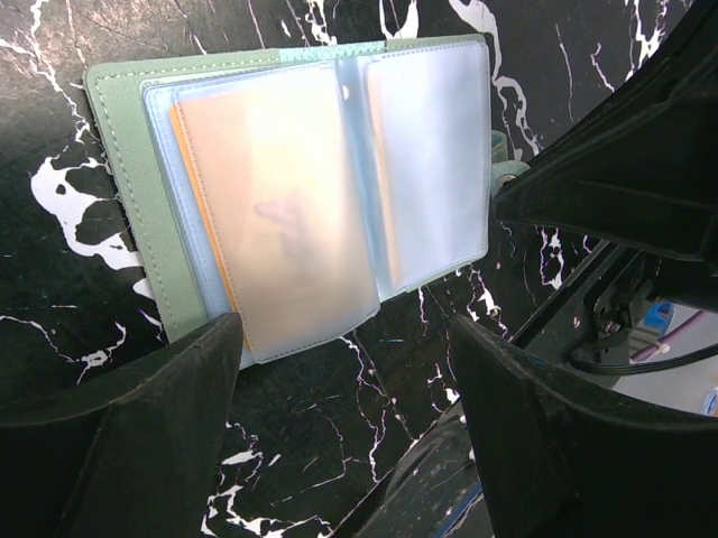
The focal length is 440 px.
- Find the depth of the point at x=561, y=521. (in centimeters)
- 7 centimeters
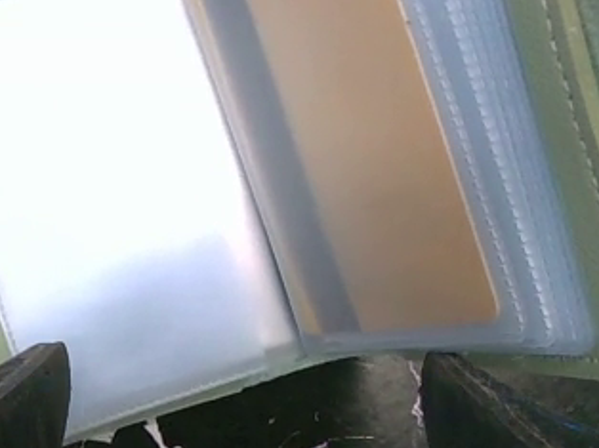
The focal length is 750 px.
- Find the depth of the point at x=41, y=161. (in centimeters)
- 16 centimeters
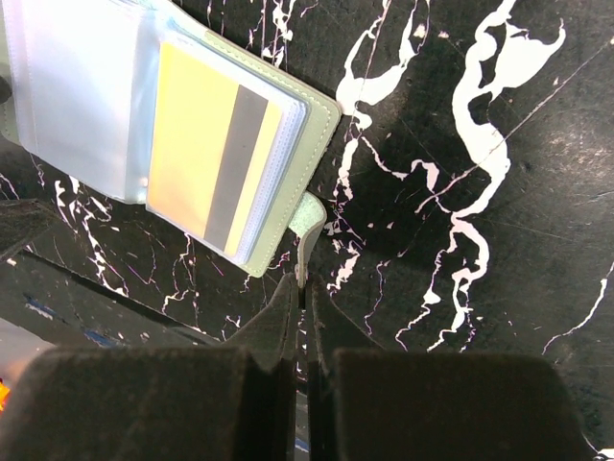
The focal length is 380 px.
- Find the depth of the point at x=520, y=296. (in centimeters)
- 15 centimeters
